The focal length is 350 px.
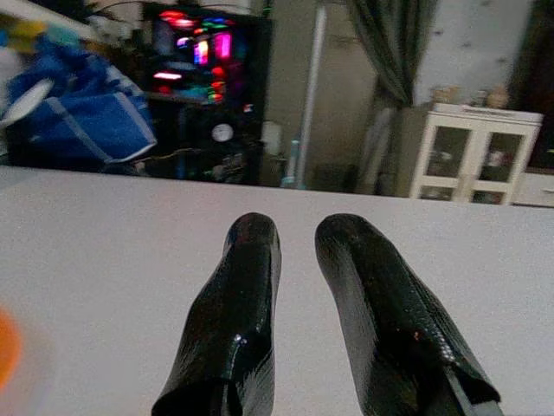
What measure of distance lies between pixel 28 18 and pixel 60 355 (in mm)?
838

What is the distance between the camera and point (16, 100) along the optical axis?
2.247ft

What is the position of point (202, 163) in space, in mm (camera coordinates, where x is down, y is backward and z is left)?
(-109, -968, 207)

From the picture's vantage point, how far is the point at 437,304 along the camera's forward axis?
0.07m

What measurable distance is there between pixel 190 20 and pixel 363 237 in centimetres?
121.0

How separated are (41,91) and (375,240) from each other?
0.83 meters

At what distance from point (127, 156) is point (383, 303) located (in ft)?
2.56

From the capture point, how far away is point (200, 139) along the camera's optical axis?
3.173 feet

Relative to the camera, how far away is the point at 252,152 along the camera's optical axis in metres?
0.98

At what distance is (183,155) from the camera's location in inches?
36.67

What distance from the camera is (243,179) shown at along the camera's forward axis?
0.96 m

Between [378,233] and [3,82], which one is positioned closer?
[378,233]

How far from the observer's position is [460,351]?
6.1 cm

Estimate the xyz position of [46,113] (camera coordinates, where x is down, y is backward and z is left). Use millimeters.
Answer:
(-181, -702, 467)

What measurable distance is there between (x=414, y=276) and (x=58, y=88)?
857 mm

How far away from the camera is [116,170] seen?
74.5 cm

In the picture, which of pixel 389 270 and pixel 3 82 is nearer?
pixel 389 270

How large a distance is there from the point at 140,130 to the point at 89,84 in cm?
14.1

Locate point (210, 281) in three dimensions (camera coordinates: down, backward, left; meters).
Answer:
(0.016, -0.073, 0.014)

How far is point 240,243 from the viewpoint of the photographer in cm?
8.3
